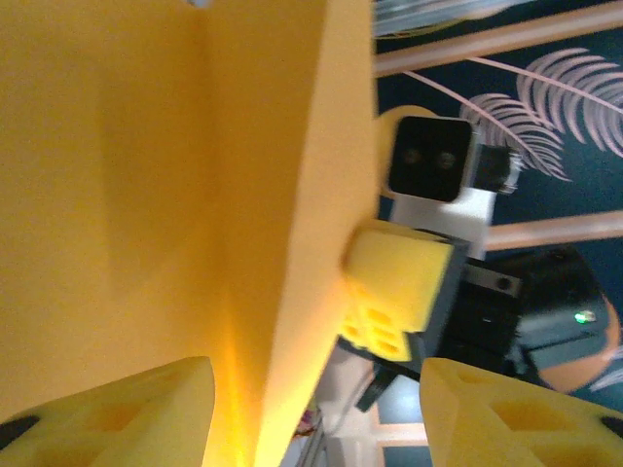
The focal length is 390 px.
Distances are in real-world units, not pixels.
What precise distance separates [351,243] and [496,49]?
72.5cm

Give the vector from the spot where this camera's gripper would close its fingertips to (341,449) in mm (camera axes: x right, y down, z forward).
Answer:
(60, 387, 659)

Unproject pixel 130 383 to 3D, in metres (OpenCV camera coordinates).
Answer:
(-0.035, 0.029, 0.076)

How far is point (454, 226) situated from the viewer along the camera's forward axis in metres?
0.206

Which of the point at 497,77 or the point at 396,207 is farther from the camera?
the point at 497,77

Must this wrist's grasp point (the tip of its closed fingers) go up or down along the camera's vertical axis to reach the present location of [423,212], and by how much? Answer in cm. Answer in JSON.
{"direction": "up", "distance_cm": 4.7}

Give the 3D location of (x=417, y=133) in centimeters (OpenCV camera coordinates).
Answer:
(5.7, -5.4, 20.5)

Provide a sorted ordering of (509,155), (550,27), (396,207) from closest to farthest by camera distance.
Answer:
(509,155) → (396,207) → (550,27)

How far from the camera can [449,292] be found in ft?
0.477

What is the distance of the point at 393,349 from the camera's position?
0.499 feet

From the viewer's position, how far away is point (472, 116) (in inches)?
27.46

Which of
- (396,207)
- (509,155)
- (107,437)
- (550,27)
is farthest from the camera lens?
(550,27)

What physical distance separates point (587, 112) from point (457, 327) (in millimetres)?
672

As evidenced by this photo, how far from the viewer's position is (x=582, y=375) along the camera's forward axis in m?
0.579

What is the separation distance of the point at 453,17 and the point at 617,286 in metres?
0.549

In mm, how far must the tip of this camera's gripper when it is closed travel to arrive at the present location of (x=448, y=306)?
79

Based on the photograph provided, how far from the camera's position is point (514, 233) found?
2.245ft

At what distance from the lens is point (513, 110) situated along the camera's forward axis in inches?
26.84

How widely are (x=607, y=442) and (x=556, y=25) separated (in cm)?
81.4

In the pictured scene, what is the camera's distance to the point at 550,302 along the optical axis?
0.747ft

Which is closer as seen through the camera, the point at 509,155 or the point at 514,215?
the point at 509,155

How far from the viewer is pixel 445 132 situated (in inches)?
7.74

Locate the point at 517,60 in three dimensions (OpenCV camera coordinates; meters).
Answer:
(0.369, -0.311, 0.678)

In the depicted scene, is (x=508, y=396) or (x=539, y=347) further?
(x=539, y=347)

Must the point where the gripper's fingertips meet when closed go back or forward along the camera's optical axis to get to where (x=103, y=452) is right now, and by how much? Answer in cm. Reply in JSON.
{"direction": "back", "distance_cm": 3.7}

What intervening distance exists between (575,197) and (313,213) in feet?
2.348

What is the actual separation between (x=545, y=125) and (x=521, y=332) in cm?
57.8
